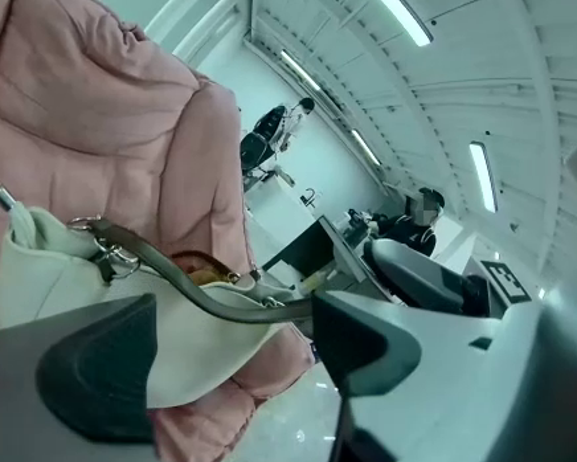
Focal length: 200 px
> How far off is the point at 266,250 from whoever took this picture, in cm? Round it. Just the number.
226
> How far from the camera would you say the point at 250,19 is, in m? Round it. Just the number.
2.84
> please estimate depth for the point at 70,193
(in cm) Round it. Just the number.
19
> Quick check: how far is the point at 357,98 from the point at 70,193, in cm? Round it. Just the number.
471
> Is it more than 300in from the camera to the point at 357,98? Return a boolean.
false
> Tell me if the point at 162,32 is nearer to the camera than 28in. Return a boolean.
false
